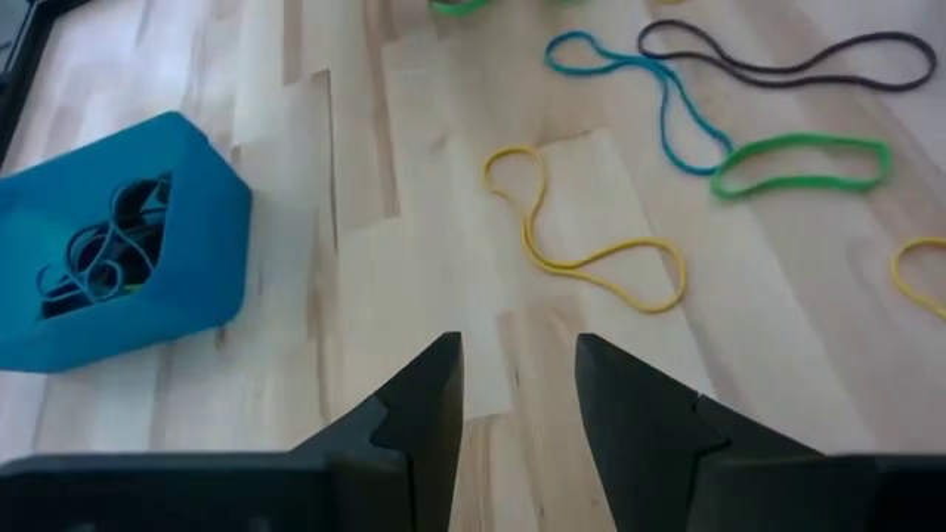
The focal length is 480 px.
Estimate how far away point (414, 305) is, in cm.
26.1
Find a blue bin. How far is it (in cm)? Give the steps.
Position in the image: (53, 197)
Edges: (87, 146), (144, 347)
Size in pixels = √((144 − 87)² + (347 − 146)²) = 209 px
Actual size ≈ 13.5 cm
Distance = focal length × actual size ÷ size in pixels = 480 × 13.5 ÷ 209 = 31.0 cm
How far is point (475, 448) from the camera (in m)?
0.22
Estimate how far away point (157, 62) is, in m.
0.45
